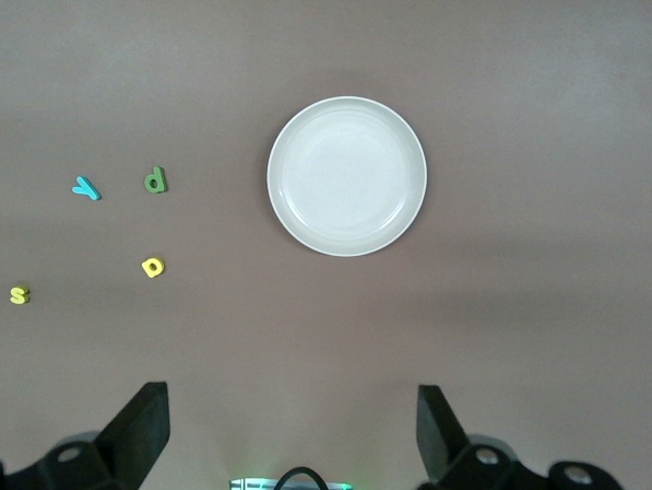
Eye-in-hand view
distance from camera to pixel (173, 166) in millimeters?

548 mm.

What is the true 3D distance from pixel (226, 304) to pixel (433, 12) in millimeters?

460 mm.

What distance separates pixel (612, 139) from the camera in millimeters?

531 mm.

How far do you reckon pixel (208, 451) is from pixel (173, 166) in millimeters?

441 mm.

How far is pixel (208, 451) from where the picture was taken in millimeters?

663 mm.

